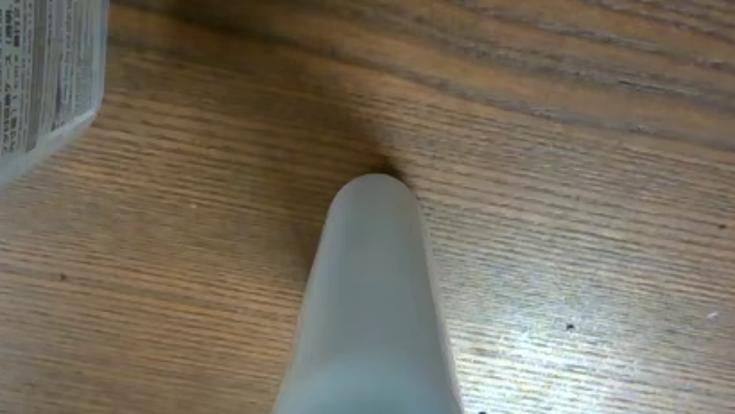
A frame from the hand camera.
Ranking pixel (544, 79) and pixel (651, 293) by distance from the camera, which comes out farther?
pixel (651, 293)
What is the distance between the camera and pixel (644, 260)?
approx. 16.9 centimetres
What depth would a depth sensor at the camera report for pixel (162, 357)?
approx. 17.2 centimetres
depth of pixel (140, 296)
approx. 16.4 centimetres
